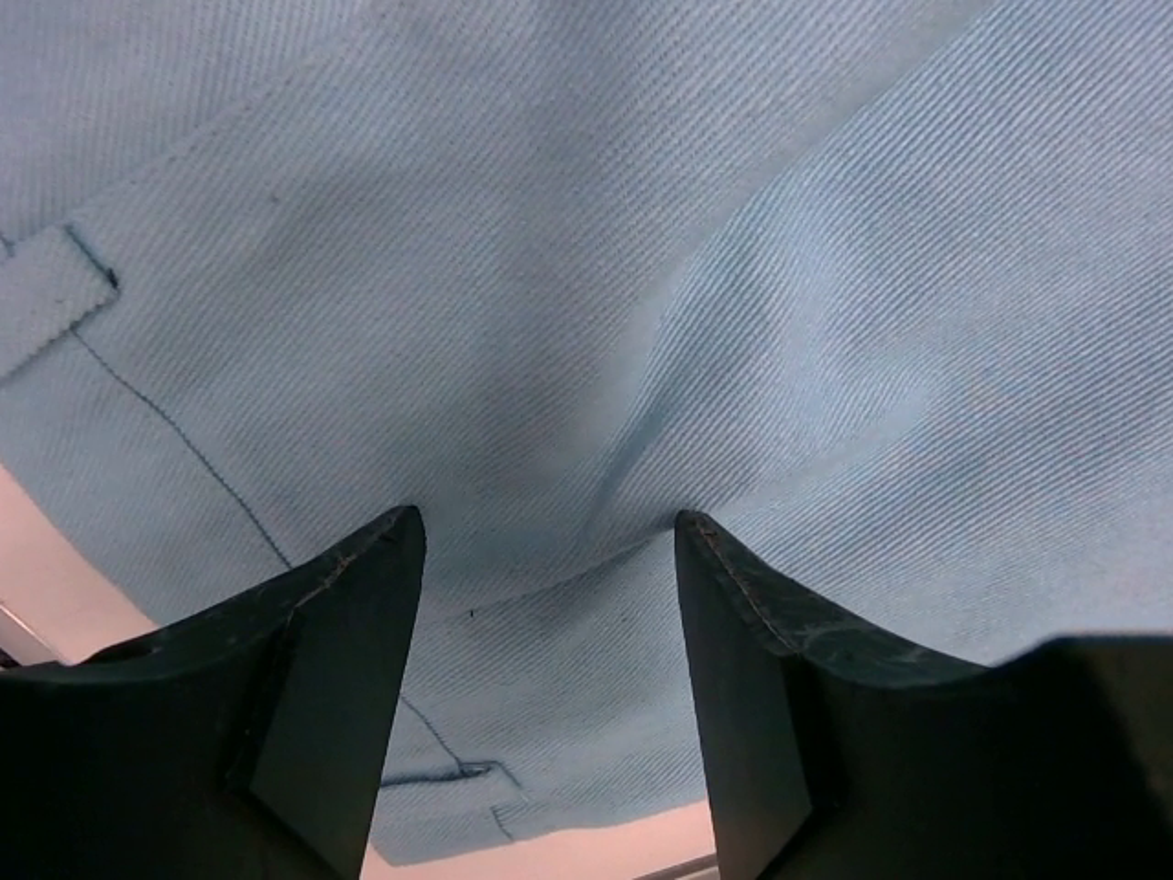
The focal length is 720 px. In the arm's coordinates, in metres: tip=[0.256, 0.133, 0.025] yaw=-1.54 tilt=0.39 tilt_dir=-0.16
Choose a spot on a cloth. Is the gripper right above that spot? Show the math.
Cloth: at (552, 274)
Spot straight below the gripper: (546, 527)
Gap right in the image ≈ 0.003 m
Gap up in the image ≈ 0.050 m
Image right, in the arm's axes = (cos(yaw), sin(yaw)) = (cos(-1.54), sin(-1.54)) = (0.031, -1.000)
Image up, in the arm's axes = (-sin(yaw), cos(yaw)) = (1.000, 0.031)
Move = gap right × image right + gap up × image up = 0.003 × (0.031, -1.000) + 0.050 × (1.000, 0.031) = (0.050, -0.001) m
New position = tip + move = (0.256, 0.133) + (0.050, -0.001) = (0.306, 0.132) m
Length of the move = √(0.050² + (-0.001)²) = 0.050 m
Lined up (within 0.02 m)? 0.050 ≥ 0.02, so no
